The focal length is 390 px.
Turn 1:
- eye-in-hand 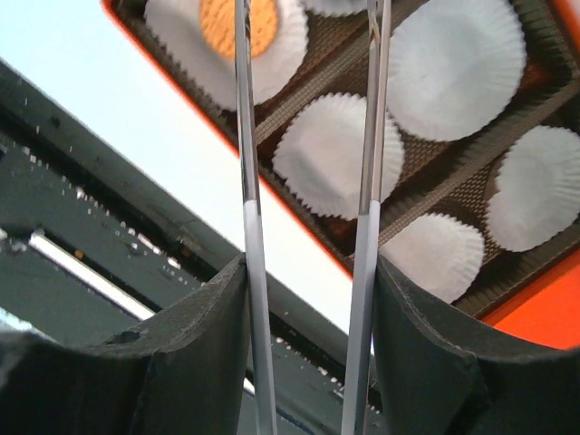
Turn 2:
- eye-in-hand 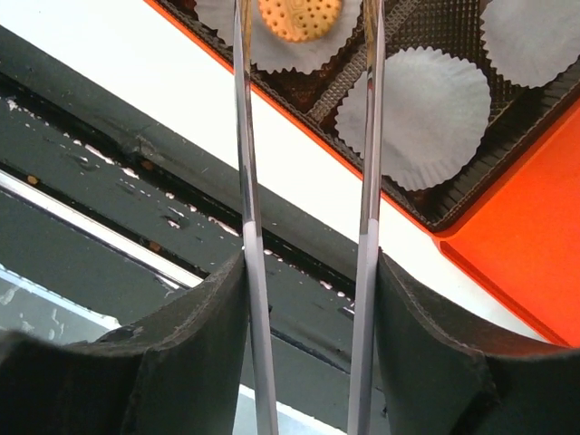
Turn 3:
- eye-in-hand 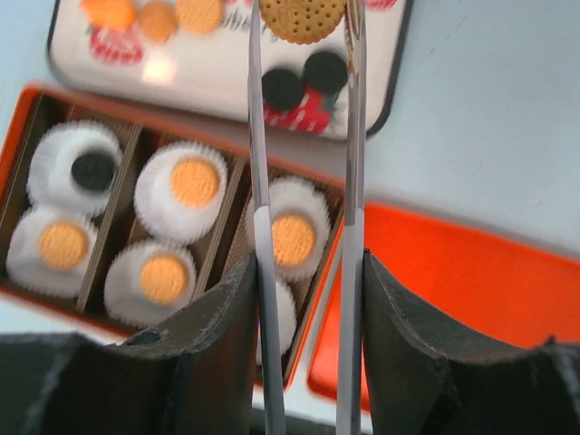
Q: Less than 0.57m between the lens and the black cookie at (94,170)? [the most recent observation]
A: Yes
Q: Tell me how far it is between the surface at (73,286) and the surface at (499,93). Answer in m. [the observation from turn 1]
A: 0.35
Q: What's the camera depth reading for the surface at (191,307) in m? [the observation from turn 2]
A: 0.09
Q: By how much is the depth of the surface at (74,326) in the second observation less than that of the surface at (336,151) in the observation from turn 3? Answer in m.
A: 0.07
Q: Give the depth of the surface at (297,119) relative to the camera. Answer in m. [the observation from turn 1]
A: 0.25
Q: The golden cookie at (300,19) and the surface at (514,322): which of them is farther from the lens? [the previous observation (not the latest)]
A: surface at (514,322)
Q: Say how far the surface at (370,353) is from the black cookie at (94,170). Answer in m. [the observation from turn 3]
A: 0.38
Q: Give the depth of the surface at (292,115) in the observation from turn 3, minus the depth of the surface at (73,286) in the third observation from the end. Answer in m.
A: 0.08
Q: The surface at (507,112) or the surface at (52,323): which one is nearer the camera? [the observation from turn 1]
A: surface at (507,112)
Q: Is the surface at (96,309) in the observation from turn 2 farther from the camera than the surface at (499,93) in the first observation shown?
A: Yes
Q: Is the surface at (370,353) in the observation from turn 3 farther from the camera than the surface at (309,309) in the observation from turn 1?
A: No
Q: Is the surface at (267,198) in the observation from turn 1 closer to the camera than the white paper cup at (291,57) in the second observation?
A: No
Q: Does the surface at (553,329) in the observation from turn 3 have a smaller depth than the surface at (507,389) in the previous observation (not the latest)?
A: No
